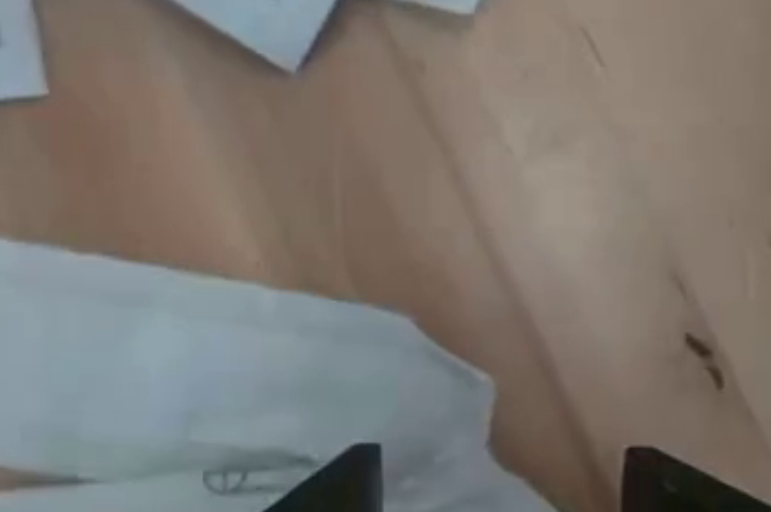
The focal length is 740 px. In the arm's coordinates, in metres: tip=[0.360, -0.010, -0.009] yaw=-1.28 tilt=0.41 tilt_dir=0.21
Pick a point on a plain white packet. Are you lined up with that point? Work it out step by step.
Plain white packet: at (105, 370)
Going straight down, the gripper lands at: (519, 467)
Gap right in the image ≈ -0.063 m
Gap up in the image ≈ 0.015 m
Image right, in the arm's axes = (cos(yaw), sin(yaw)) = (cos(-1.28), sin(-1.28)) = (0.287, -0.958)
Image up, in the arm's axes = (-sin(yaw), cos(yaw)) = (0.958, 0.287)
Move = gap right * image right + gap up * image up = -0.063 * (0.287, -0.958) + 0.015 * (0.958, 0.287) = (-0.004, 0.065) m
New position = tip + move = (0.360, -0.010) + (-0.004, 0.065) = (0.356, 0.055) m
Length of the move = sqrt((-0.004)^2 + 0.065^2) = 0.065 m
Lined up (within 0.02 m)? 0.065 >= 0.02, so no
